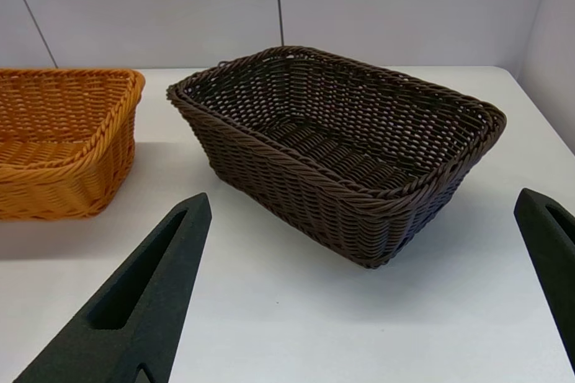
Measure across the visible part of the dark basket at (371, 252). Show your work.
Real size ~ 21.3 cm
Edges: (271, 212), (365, 63)
Apparent size = sqrt((365 - 271)**2 + (212 - 63)**2) = 176 px
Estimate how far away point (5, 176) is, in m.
0.38
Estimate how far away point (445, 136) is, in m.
0.45
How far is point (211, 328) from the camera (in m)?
0.35
